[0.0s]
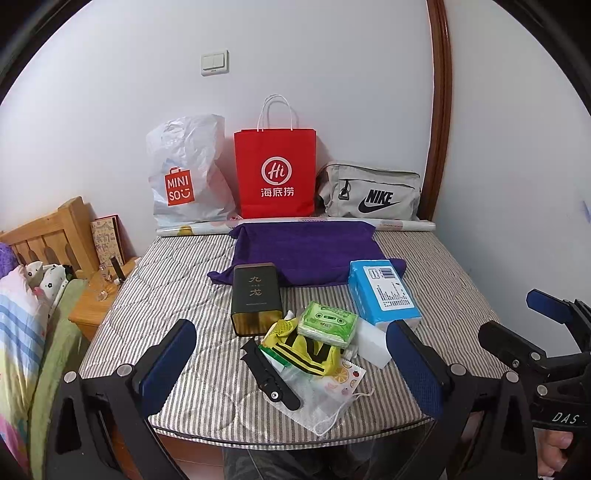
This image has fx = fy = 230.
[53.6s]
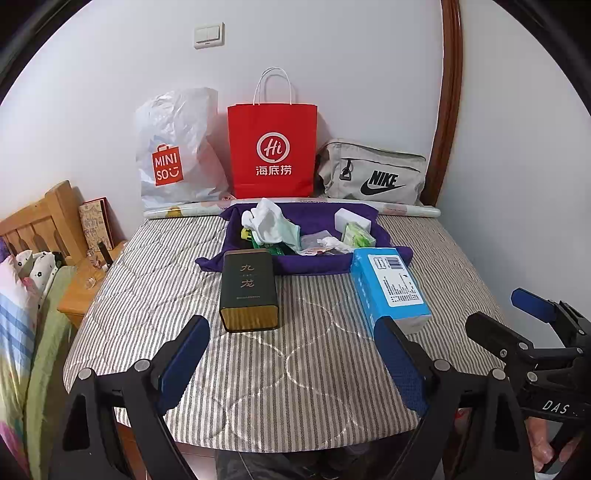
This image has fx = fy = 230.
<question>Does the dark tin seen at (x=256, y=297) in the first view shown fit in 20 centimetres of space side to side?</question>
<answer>yes</answer>
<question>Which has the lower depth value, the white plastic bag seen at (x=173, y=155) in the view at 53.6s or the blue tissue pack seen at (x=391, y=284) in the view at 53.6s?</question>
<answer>the blue tissue pack</answer>
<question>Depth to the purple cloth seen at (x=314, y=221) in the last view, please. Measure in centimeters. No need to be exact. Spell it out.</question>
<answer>fifty-five centimetres</answer>
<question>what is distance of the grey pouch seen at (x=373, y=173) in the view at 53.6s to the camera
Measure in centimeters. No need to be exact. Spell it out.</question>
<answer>fifty-eight centimetres</answer>
